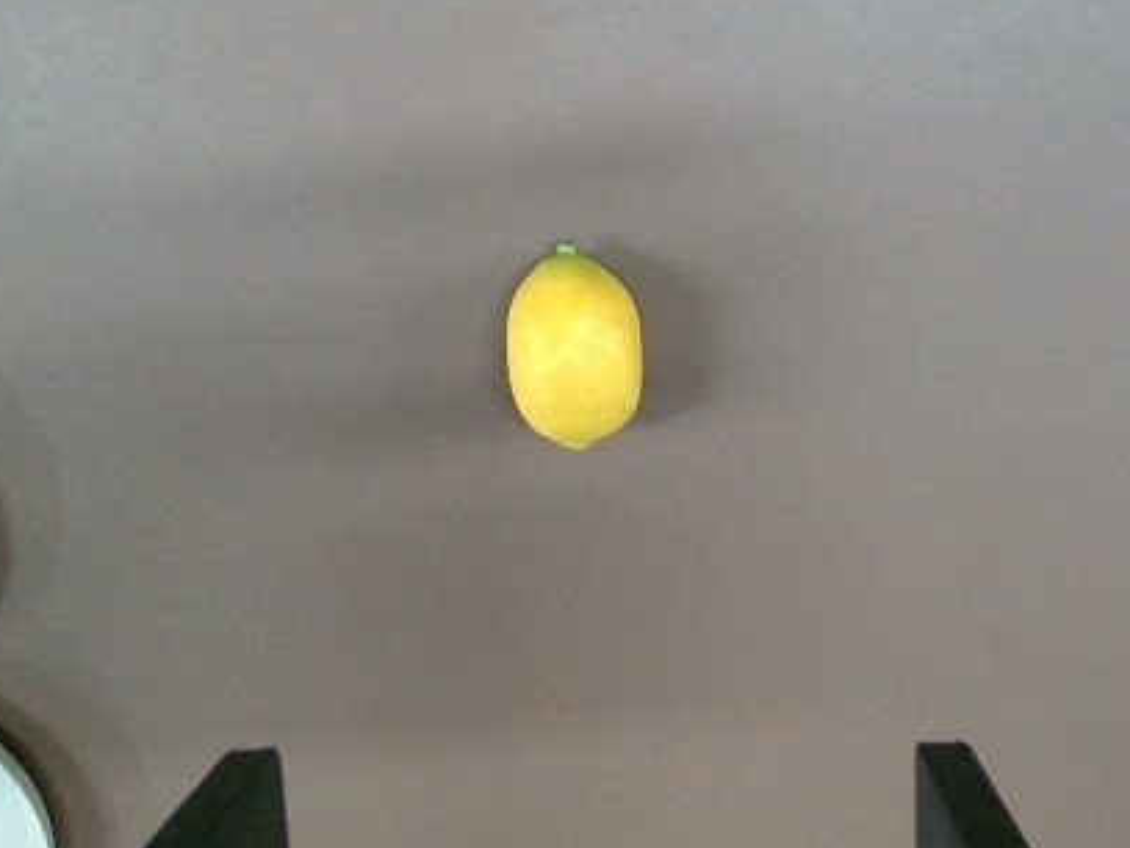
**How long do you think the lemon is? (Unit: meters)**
About 0.091m.

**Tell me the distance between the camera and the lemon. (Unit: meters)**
About 0.459m.

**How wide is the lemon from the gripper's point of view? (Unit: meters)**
About 0.061m.

